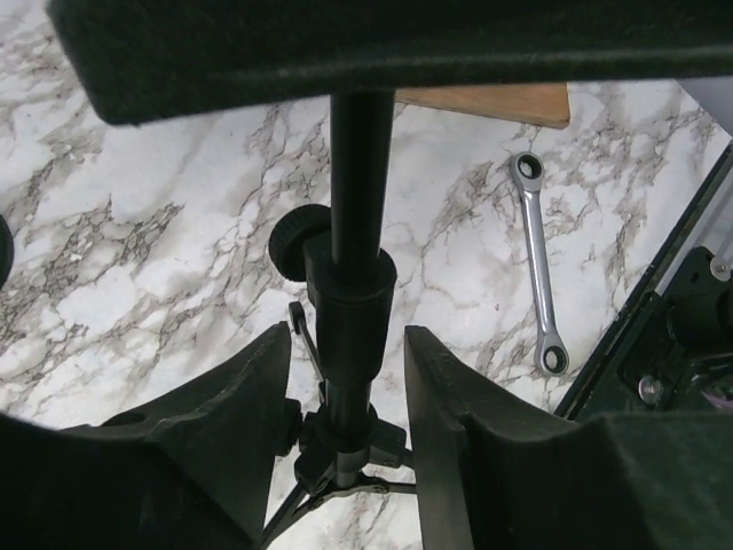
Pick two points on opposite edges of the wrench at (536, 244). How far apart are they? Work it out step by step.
True size ~ 23.2 cm
Endpoints: (524, 152), (554, 375)
Size in the image = sqrt((554 - 524)**2 + (375 - 152)**2) = 225 px
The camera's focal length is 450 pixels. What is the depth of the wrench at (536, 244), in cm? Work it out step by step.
Distance from the camera = focal length * true size / size in the image = 450 * 23.2 / 225 = 46.4 cm
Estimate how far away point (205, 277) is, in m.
0.374
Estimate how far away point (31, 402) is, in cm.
32.5
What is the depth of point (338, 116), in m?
0.077
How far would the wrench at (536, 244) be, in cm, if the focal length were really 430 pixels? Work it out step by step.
Distance from the camera = focal length * true size / size in the image = 430 * 23.2 / 225 = 44.3 cm
